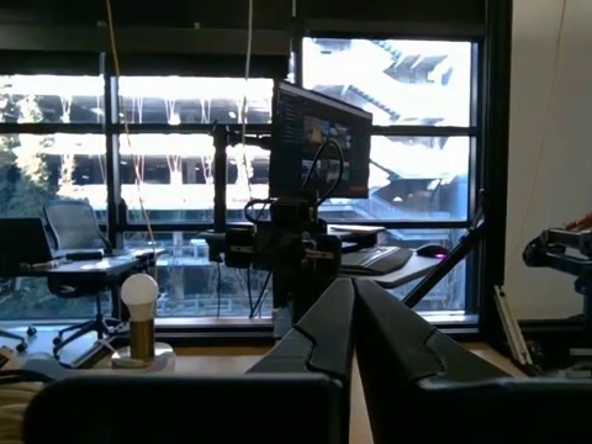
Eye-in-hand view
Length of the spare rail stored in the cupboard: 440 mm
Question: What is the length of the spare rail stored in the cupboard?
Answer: 440 mm

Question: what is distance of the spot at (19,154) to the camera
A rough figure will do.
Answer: about 3.5 meters

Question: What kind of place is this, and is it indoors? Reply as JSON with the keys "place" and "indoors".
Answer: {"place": "office or lab workspace", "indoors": true}

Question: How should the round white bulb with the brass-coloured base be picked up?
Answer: Grip it gently by the brass-coloured base and avoid squeezing the white bulb.

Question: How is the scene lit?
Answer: Backlit by bright windows, dark indoors

